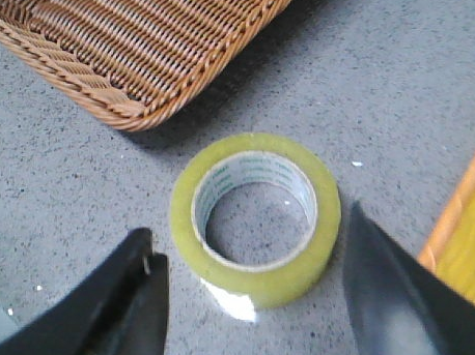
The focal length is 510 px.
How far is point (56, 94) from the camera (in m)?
0.44
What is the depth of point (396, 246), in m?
0.10
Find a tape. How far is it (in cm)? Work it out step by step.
Location: (247, 158)
Opposite edges: (180, 175), (329, 254)
Apparent span = √((329 - 180)² + (254 - 175)²) = 169 px
Physical span ≈ 11.0 cm
Depth = focal length × physical span / apparent span = 510 × 11.0 / 169 = 33.2 cm
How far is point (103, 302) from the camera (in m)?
0.08
